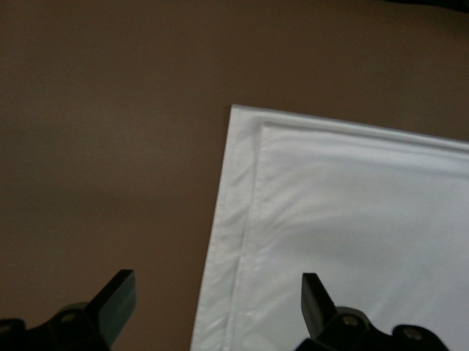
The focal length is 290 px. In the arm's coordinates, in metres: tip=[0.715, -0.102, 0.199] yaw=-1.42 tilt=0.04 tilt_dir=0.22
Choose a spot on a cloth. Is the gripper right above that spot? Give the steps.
Cloth: pixel (351, 219)
Spot straight below the gripper: (229, 220)
Error right in the image: about 0.157 m
Error up in the image: about -0.002 m
Image right, in the arm's axes = (cos(yaw), sin(yaw)) = (cos(-1.42), sin(-1.42)) = (0.150, -0.989)
Image up, in the arm's axes = (-sin(yaw), cos(yaw)) = (0.989, 0.150)
Move = error right * image right + error up * image up = 0.157 * (0.150, -0.989) + (-0.002) * (0.989, 0.150) = (0.022, -0.156) m
Target = tip + move = (0.715, -0.102) + (0.022, -0.156) = (0.737, -0.258) m
Distance to move = sqrt(0.022^2 + (-0.156)^2) = 0.158 m
Lined up (within 0.02 m)? 0.158 >= 0.02, so no
